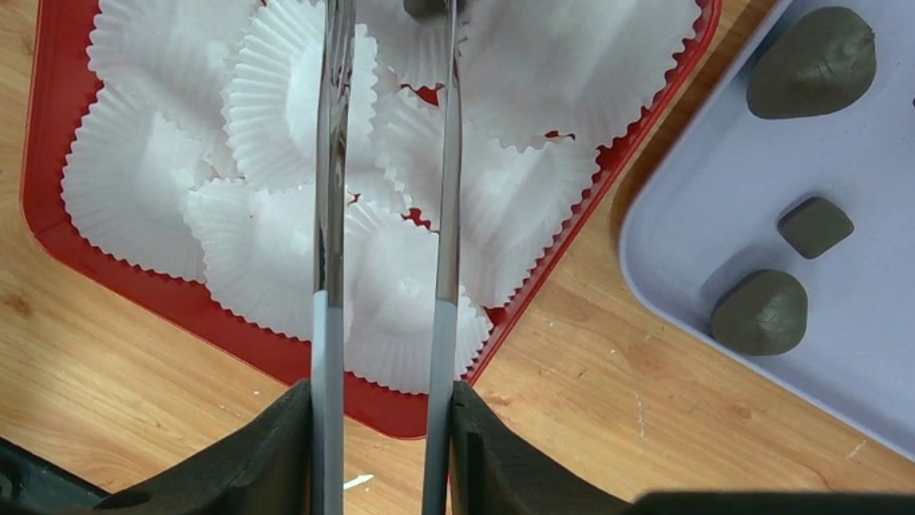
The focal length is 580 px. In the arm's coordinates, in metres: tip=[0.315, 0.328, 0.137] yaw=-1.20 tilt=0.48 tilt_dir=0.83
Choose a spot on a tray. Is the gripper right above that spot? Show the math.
Tray: pixel (882, 367)
Going straight down, the gripper lands at: (452, 256)
Gap right in the image: about 0.175 m
Gap up in the image: about -0.033 m
Image right, in the arm's axes = (cos(yaw), sin(yaw)) = (cos(-1.20), sin(-1.20)) = (0.362, -0.932)
Image up, in the arm's axes = (-sin(yaw), cos(yaw)) = (0.932, 0.362)
Move = gap right * image right + gap up * image up = 0.175 * (0.362, -0.932) + (-0.033) * (0.932, 0.362) = (0.033, -0.175) m
New position = tip + move = (0.315, 0.328) + (0.033, -0.175) = (0.348, 0.153) m
Length of the move = sqrt(0.033^2 + (-0.175)^2) = 0.178 m
Lined up (within 0.02 m)? 0.178 >= 0.02, so no
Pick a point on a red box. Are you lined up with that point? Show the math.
Red box: pixel (63, 86)
Going straight down, the gripper lands at: (452, 256)
Gap right in the image: about -0.134 m
Gap up in the image: about 0.069 m
Image right, in the arm's axes = (cos(yaw), sin(yaw)) = (cos(-1.20), sin(-1.20)) = (0.362, -0.932)
Image up, in the arm's axes = (-sin(yaw), cos(yaw)) = (0.932, 0.362)
Move = gap right * image right + gap up * image up = -0.134 * (0.362, -0.932) + 0.069 * (0.932, 0.362) = (0.016, 0.150) m
New position = tip + move = (0.315, 0.328) + (0.016, 0.150) = (0.331, 0.478) m
Length of the move = sqrt(0.016^2 + 0.150^2) = 0.151 m
Lined up (within 0.02 m)? 0.151 >= 0.02, so no
